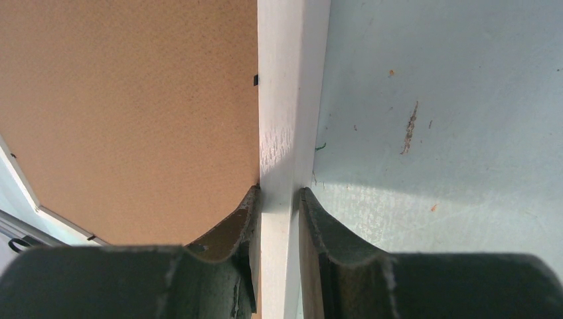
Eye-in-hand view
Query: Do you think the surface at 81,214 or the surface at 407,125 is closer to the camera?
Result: Pretty sure it's the surface at 407,125.
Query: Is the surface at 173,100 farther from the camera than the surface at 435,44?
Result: Yes.
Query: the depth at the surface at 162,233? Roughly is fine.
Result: It's roughly 243 millimeters from the lens.
